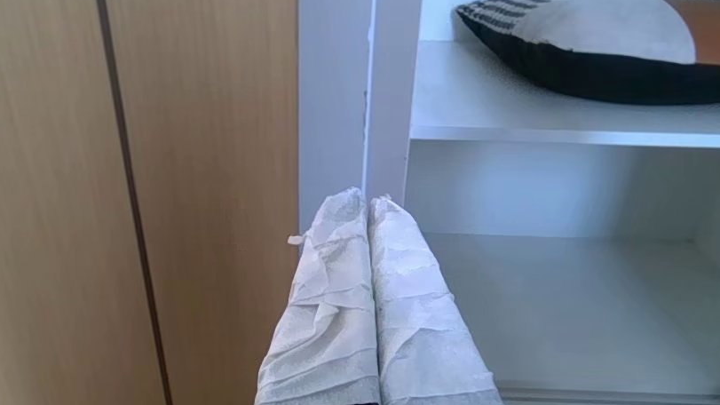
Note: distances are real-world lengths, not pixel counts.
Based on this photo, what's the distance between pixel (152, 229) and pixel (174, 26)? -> 232 mm
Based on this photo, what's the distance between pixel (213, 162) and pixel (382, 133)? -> 216 mm
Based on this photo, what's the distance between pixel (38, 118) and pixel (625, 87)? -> 743 mm
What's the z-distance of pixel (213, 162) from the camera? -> 621 mm
